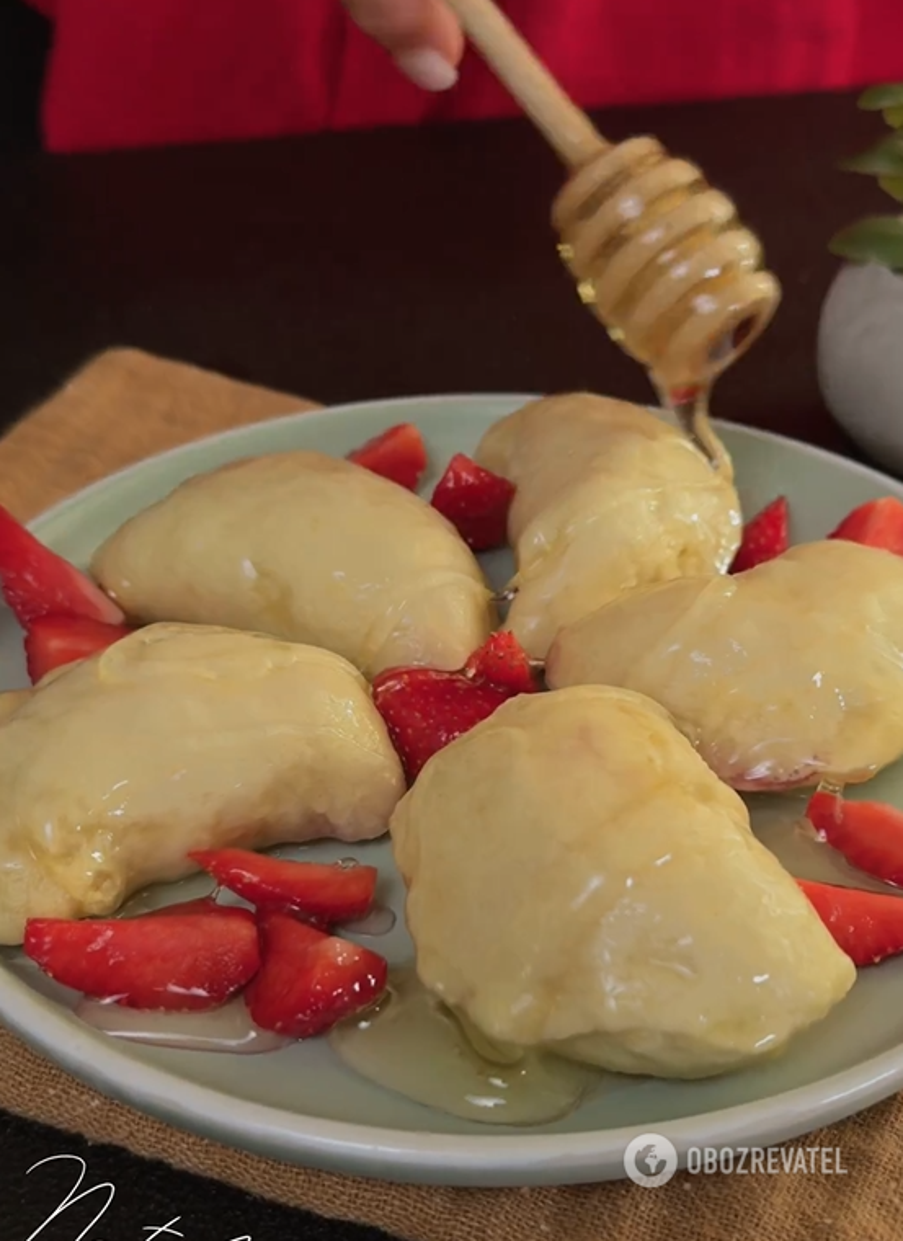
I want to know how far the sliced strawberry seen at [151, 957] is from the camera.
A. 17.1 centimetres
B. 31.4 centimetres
B

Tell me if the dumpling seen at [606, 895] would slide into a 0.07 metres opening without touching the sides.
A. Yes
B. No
A

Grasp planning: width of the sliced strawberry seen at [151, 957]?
1.5 centimetres.

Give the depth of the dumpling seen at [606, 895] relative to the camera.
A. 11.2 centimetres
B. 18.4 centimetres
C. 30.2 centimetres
C

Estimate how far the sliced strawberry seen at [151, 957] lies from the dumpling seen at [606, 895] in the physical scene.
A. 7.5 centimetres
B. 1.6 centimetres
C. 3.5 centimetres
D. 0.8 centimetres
A

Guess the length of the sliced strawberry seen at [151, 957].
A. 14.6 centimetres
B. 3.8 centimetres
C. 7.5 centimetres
B

